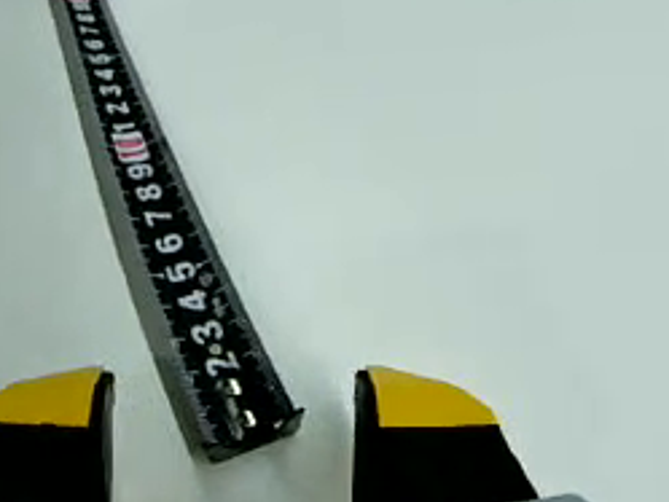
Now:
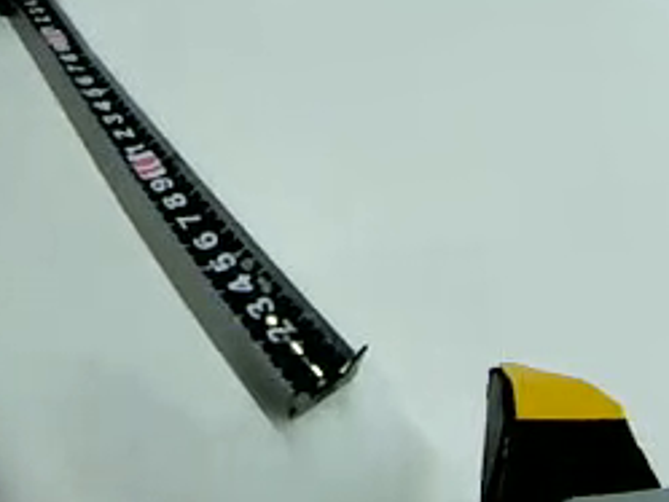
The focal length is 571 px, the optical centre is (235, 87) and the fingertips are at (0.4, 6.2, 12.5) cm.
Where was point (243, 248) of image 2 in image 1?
[206, 260]
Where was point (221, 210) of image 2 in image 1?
[194, 212]
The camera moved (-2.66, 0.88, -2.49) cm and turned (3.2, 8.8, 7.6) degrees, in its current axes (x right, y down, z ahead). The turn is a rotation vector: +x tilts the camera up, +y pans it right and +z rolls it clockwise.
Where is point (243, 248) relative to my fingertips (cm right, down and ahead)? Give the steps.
Match in image 1: (206, 260)
Lens distortion: small
Corrected for the turn = (206, 260) rotated by (-3.2, -8.8, -7.6) degrees = (142, 307)
Parallax in x = 142 - 243 = -101 px
Pixels from centre = 142 - 235 = -93 px
Depth = (focal length × move right - pixels from centre × move ahead) / parallax = (571 × (-2.66) - (-93) × (-2.49)) / (-101) = (-1518.86 - 231.57) / (-101) = -1750.43 / (-101) = 17.3 cm
Right of the camera = (x - centre x) × depth / focal length = (243 - 235) × 17.3 / 571 = 0.2 cm
Down from the camera = (y - centre y) × depth / focal length = (248 - 87) × 17.3 / 571 = 4.9 cm
From the fingertips = (right, down, depth) - fingertips = (0.2, 4.9, 17.3) - (0.4, 6.2, 12.5) = (-0.2, -1.3, 4.8) cm
Between the fingers? no
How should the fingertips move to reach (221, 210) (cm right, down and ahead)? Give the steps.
Match in image 1: (194, 212)
Lens distortion: small
Corrected for the turn = (194, 212) rotated by (-3.2, -8.8, -7.6) degrees = (123, 259)
Parallax in x = 123 - 221 = -98 px
Pixels from centre = 123 - 235 = -112 px
Depth = (focal length × move right - pixels from centre × move ahead) / parallax = (571 × (-2.66) - (-112) × (-2.49)) / (-98) = (-1518.86 - 278.88) / (-98) = -1797.74 / (-98) = 18.3 cm
Right of the camera = (x - centre x) × depth / focal length = (221 - 235) × 18.3 / 571 = -0.4 cm
Down from the camera = (y - centre y) × depth / focal length = (210 - 87) × 18.3 / 571 = 3.9 cm
From the fingertips = (right, down, depth) - fingertips = (-0.4, 3.9, 18.3) - (0.4, 6.2, 12.5) = (-0.8, -2.3, 5.8) cm
Between the fingers? no
